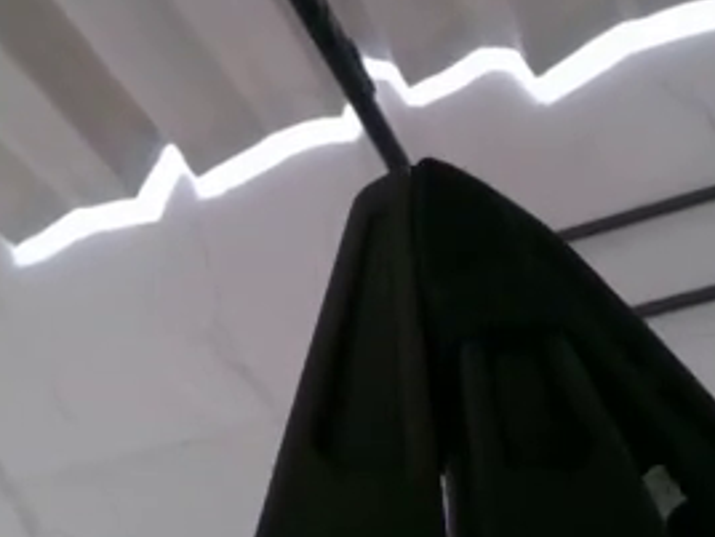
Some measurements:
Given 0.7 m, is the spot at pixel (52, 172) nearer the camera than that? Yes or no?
No.

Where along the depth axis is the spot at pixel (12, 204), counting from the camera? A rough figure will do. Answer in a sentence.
The distance from the camera to the spot at pixel (12, 204) is 1.5 m.

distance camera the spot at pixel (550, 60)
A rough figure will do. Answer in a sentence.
The photo places the spot at pixel (550, 60) at a depth of 1.3 m.

